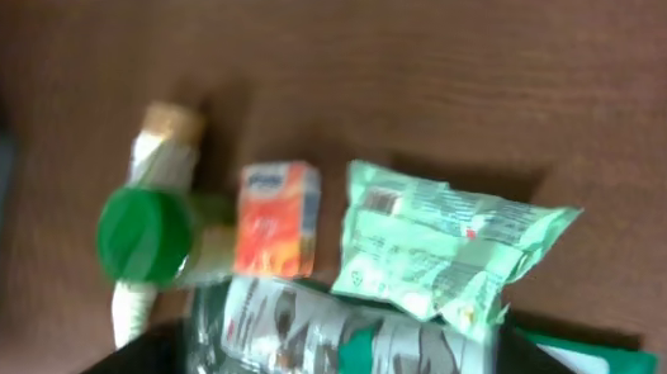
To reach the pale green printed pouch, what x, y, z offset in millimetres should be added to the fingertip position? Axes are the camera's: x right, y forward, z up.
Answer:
[59, 121, 10]
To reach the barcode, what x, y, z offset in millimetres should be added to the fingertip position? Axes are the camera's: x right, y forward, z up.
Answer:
[30, 142, 32]
